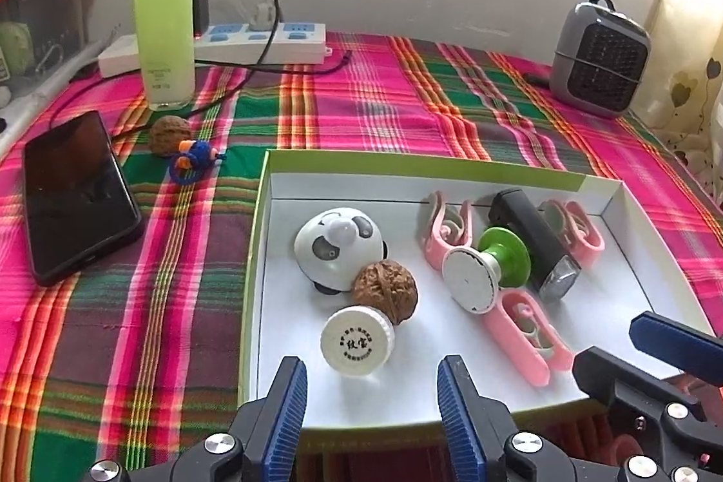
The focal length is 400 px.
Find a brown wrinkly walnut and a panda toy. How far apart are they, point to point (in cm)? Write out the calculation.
Brown wrinkly walnut: pixel (383, 285), depth ≈ 16.6 cm
Panda toy: pixel (337, 242), depth ≈ 18.2 cm
Gap across the image ≈ 2.8 cm
Depth gap = 18.2 - 16.6 = 1.6 cm
Distance = sqrt(gap across the image^2 + depth gap^2) = sqrt(2.8^2 + 1.6^2) = 3.2 cm
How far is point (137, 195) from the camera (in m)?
0.21
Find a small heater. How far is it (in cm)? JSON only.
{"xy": [602, 53], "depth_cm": 34.4}
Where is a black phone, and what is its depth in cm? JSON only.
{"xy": [82, 213], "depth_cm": 18.8}
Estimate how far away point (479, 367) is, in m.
0.17
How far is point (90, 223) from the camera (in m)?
0.18
